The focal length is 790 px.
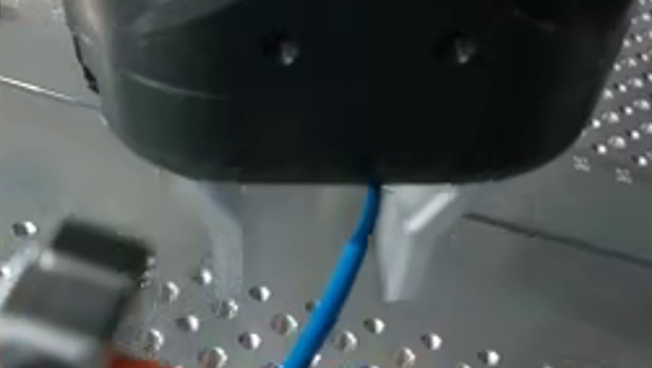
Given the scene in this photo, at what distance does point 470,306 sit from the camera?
0.285 metres

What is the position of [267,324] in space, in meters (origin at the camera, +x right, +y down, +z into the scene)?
(-0.019, 0.046, 0.253)

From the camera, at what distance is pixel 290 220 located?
29.2 cm

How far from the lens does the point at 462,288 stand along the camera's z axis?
0.292m

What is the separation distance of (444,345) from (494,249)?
0.188 feet

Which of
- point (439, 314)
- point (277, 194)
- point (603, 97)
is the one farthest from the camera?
point (603, 97)

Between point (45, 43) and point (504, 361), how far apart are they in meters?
0.220

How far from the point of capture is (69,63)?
12.63 inches

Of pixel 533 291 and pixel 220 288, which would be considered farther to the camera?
pixel 533 291

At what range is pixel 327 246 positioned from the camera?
0.287 m

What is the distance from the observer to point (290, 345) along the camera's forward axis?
25.0 cm

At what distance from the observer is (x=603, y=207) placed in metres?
0.351

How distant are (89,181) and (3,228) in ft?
0.121

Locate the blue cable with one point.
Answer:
(327, 304)

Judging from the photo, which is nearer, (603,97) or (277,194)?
(277,194)

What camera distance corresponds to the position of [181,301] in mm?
250

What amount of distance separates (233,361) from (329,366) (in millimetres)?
31

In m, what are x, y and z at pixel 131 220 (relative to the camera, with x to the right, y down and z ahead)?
(-0.067, 0.012, 0.269)
